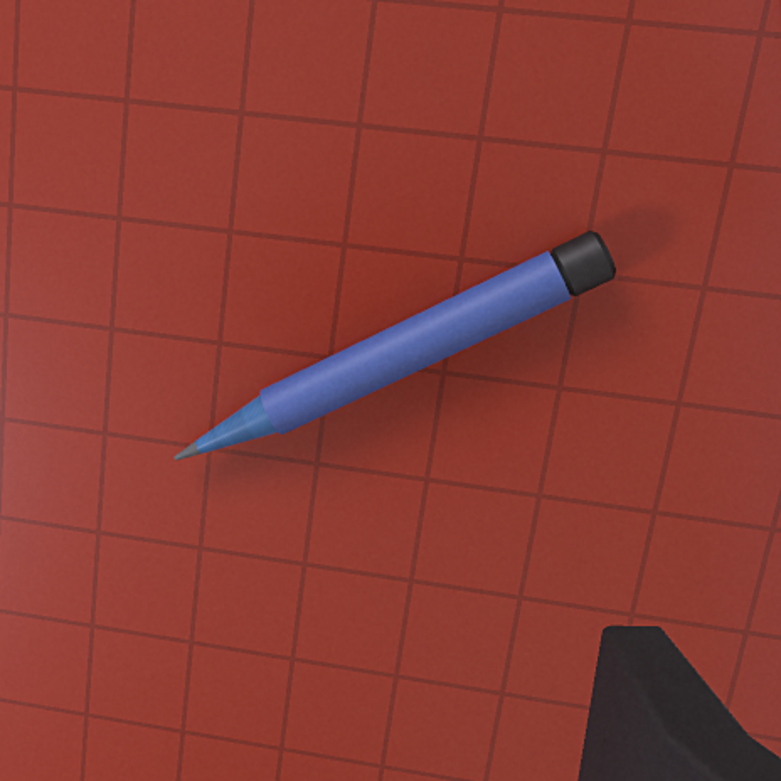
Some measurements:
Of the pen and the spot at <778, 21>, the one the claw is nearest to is the pen.
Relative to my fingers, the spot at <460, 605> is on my right.
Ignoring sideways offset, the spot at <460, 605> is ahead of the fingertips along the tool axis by 92 mm.
